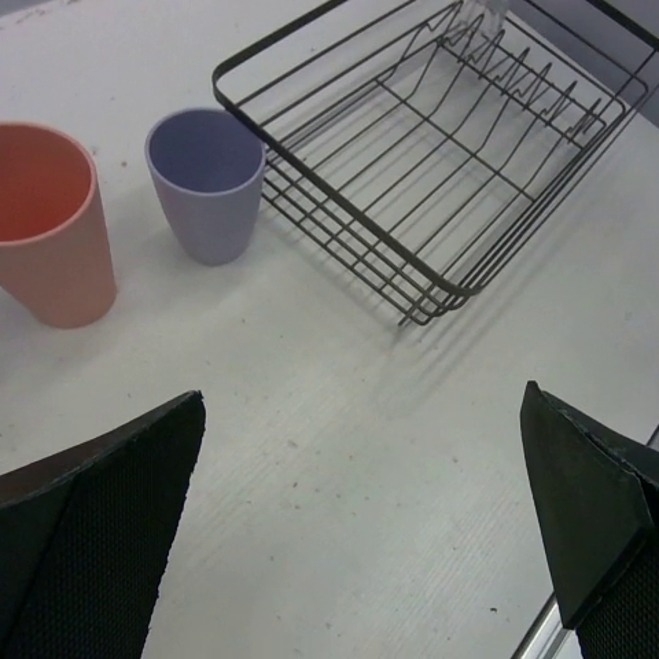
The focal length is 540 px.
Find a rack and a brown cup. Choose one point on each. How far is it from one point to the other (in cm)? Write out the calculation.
Rack: pixel (429, 136), depth ≈ 55.5 cm
Brown cup: pixel (22, 213), depth ≈ 34.6 cm
Difference in the image plane ≈ 30.8 cm
Depth difference = 55.5 − 34.6 = 20.9 cm
Straight-line distance = √(difference in the image plane² + depth difference²) = √(30.8² + 20.9²) = 37.2 cm
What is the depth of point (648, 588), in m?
0.084
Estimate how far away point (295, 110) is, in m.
0.528
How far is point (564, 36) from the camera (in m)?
0.715
